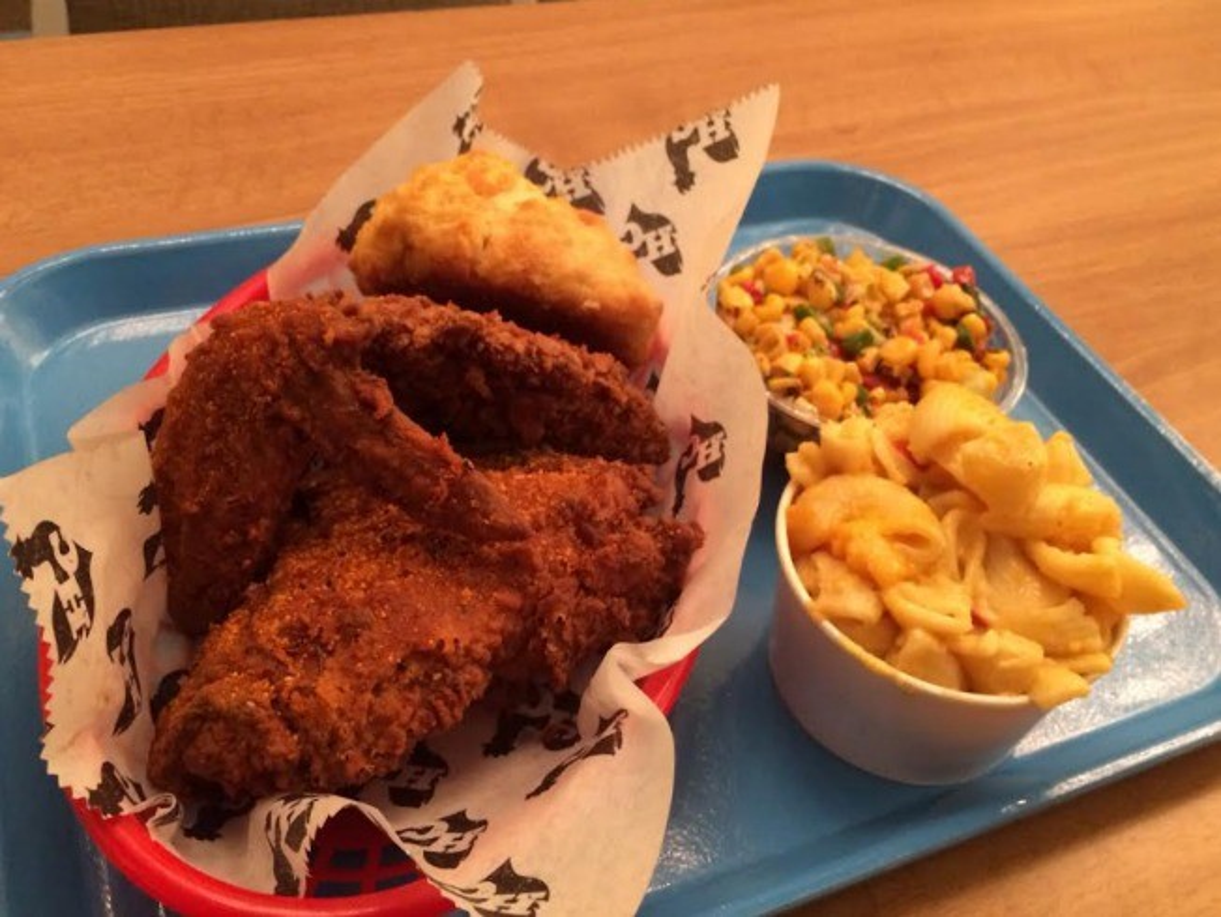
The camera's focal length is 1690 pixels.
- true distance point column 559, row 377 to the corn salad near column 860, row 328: 13.2 cm
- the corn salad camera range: 52.9 cm
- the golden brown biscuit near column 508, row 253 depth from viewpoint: 45.3 cm
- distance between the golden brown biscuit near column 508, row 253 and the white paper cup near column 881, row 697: 15.2 cm
